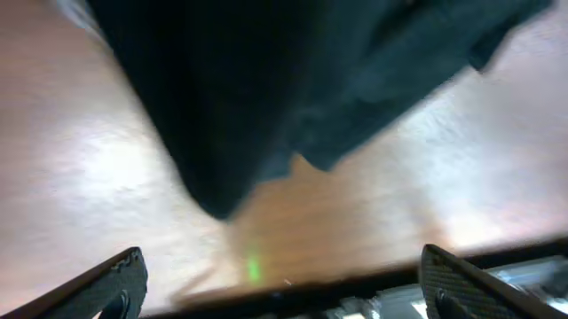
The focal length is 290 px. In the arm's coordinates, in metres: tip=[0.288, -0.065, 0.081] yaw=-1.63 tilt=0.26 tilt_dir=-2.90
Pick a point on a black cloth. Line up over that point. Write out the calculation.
Black cloth: at (265, 80)
Where the gripper would land: (272, 116)
Offset right in the image ≈ -0.003 m
Offset up in the image ≈ 0.023 m
Image right, in the arm's axes = (cos(yaw), sin(yaw)) = (cos(-1.63), sin(-1.63)) = (-0.059, -0.998)
Image up, in the arm's axes = (-sin(yaw), cos(yaw)) = (0.998, -0.059)
Move = offset right × image right + offset up × image up = -0.003 × (-0.059, -0.998) + 0.023 × (0.998, -0.059) = (0.023, 0.002) m
New position = tip + move = (0.288, -0.065) + (0.023, 0.002) = (0.311, -0.063) m
Length of the move = √(0.023² + 0.002²) = 0.023 m
Lined up already (within 0.02 m)? 0.023 ≥ 0.02, so no
